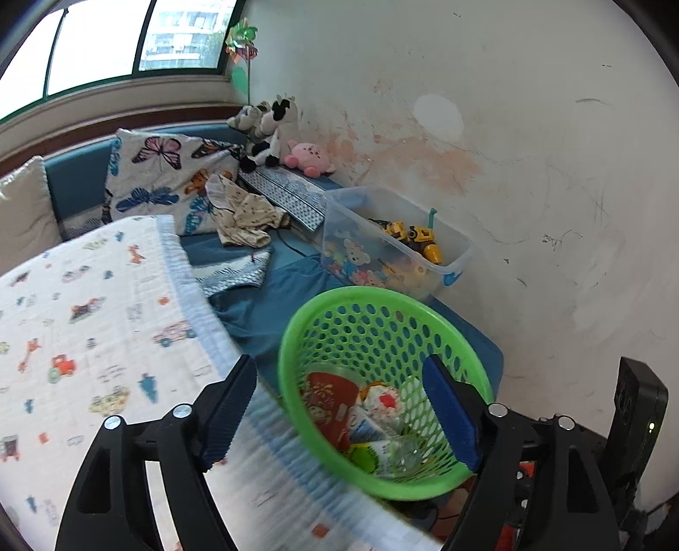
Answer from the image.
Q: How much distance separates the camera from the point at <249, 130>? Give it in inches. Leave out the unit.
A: 43.4
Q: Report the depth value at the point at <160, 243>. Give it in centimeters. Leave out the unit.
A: 33.6
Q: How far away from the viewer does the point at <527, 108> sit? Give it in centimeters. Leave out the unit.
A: 52.2
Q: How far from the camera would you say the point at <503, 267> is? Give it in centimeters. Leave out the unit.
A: 74.8
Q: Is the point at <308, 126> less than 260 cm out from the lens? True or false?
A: true
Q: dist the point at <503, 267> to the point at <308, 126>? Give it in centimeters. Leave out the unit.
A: 102.2
